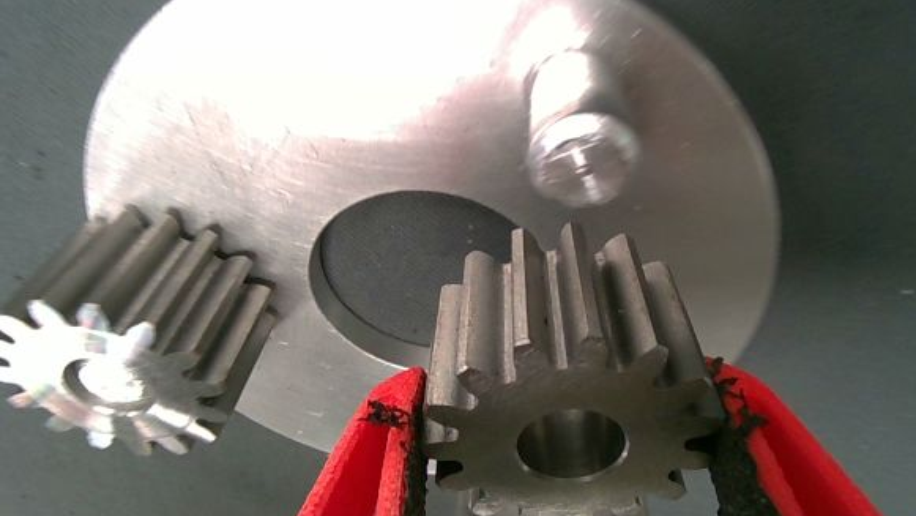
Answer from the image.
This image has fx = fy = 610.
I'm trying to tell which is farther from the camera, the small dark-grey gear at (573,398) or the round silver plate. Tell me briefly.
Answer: Probably the round silver plate.
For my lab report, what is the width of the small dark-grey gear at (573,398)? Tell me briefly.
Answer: 0.036 m or so.
